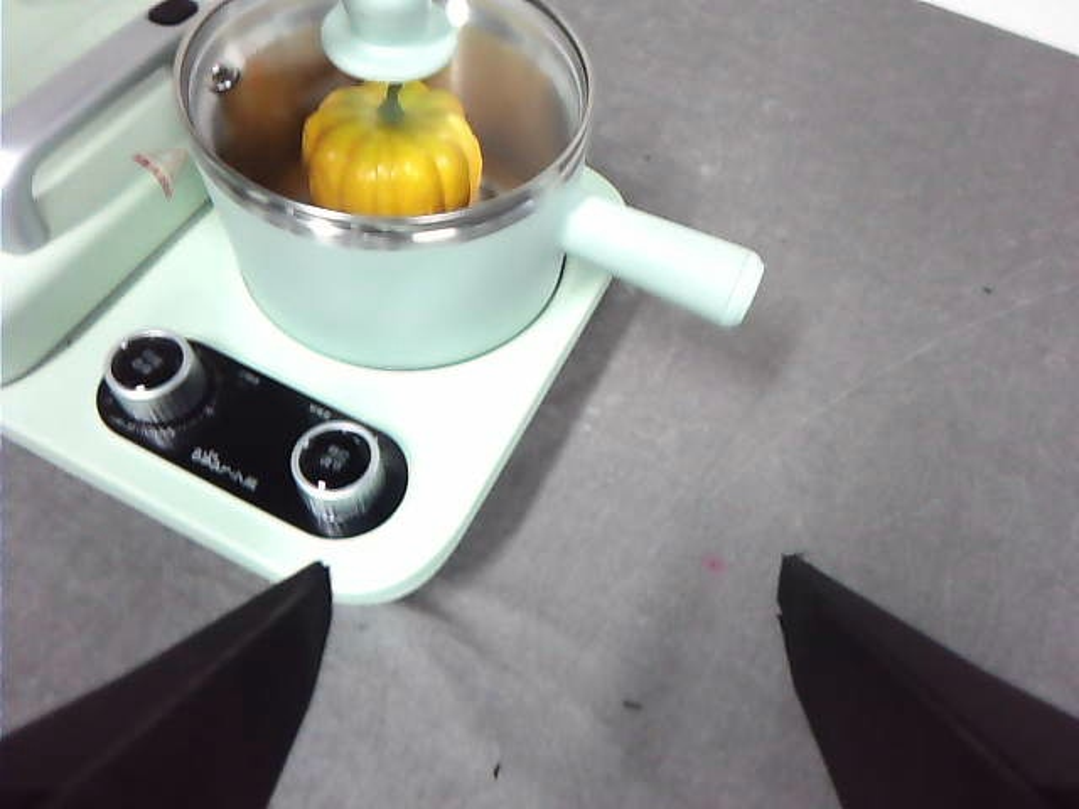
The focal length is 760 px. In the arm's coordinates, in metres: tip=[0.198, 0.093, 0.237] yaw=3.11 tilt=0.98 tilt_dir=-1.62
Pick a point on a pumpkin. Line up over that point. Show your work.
Pumpkin: pixel (390, 150)
Where the gripper would land: (526, 792)
Error right in the image ≈ -0.068 m
Error up in the image ≈ 0.231 m
Image right, in the arm's axes = (cos(yaw), sin(yaw)) = (cos(3.11), sin(3.11)) = (-1.000, 0.032)
Image up, in the arm's axes = (-sin(yaw), cos(yaw)) = (-0.032, -1.000)
Move = error right × image right + error up × image up = -0.068 × (-1.000, 0.032) + 0.231 × (-0.032, -1.000) = (0.061, -0.233) m
New position = tip + move = (0.198, 0.093) + (0.061, -0.233) = (0.259, -0.140) m
Length of the move = √(0.061² + (-0.233)²) = 0.241 m
Already lined up (within 0.02 m)? 0.241 ≥ 0.02, so no
